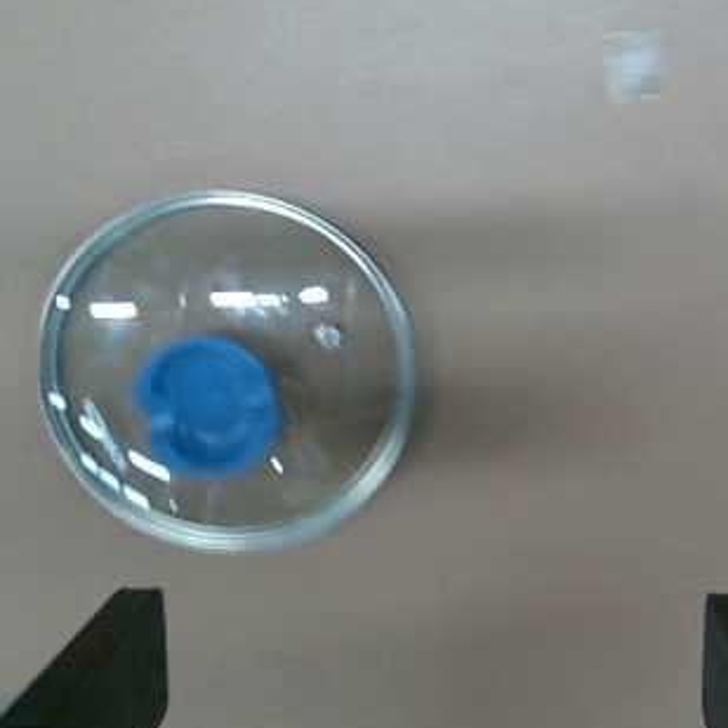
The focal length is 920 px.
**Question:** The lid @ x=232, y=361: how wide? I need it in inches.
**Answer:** 6.8

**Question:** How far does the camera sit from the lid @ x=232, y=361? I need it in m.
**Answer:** 0.386

